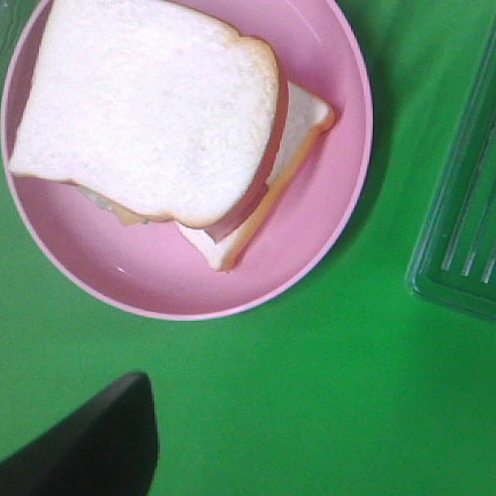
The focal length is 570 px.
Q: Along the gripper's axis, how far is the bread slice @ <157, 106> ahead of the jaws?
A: 189 millimetres
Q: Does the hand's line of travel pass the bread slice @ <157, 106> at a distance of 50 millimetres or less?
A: no
